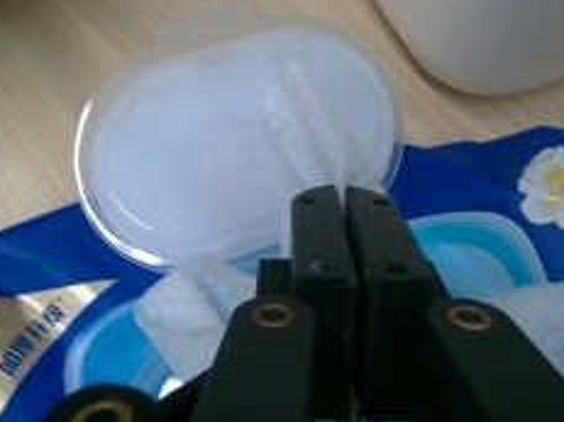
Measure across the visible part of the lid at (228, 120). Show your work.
True size ≈ 5.6 cm
Endpoints: (205, 47), (269, 244)
Apparent size = √((269 - 205)² + (244 - 47)²) = 207 px
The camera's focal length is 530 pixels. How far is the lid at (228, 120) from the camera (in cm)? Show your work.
Depth = focal length × true size / apparent size = 530 × 5.6 / 207 = 14.3 cm
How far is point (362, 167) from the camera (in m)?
0.123
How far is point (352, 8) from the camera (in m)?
0.216
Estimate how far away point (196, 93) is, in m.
0.144
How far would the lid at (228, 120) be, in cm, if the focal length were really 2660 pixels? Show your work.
Depth = focal length × true size / apparent size = 2660 × 5.6 / 207 = 72.0 cm
